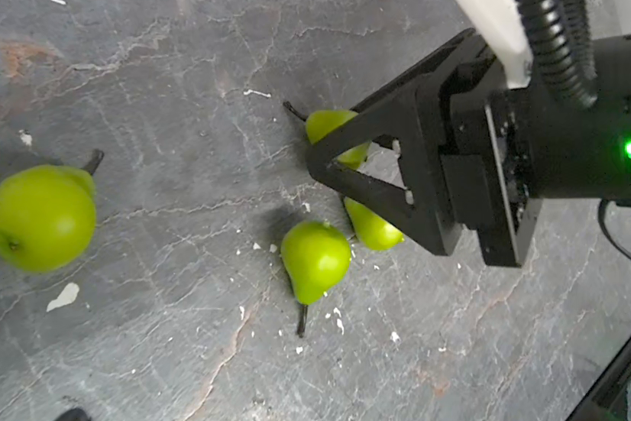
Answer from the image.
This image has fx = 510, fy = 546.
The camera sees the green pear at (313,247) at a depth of 0.224 m.
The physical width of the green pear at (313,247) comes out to 0.029 m.
